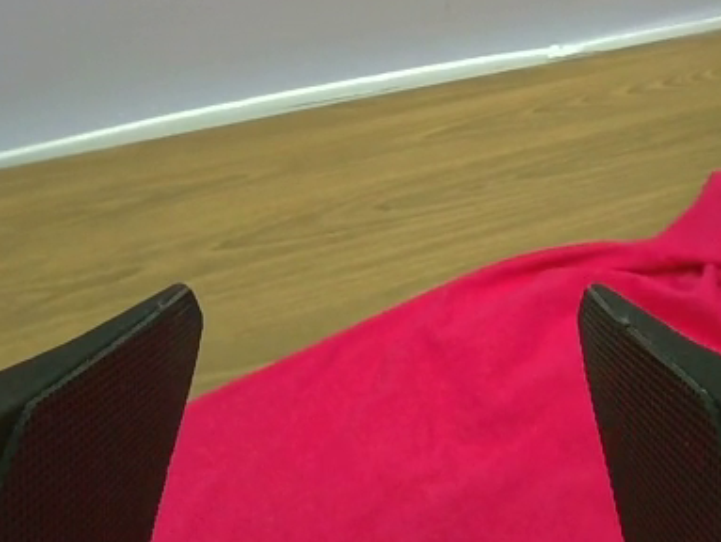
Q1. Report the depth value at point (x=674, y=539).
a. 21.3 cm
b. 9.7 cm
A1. b.

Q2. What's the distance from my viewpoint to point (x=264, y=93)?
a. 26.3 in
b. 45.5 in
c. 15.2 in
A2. a.

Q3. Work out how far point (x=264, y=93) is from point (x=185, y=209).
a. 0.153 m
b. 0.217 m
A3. a.

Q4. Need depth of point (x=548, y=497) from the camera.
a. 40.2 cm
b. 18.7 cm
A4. a.

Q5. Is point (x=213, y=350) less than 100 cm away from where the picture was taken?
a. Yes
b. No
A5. a.

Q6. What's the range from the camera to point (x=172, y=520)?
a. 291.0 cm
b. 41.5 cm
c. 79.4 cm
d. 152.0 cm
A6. b.

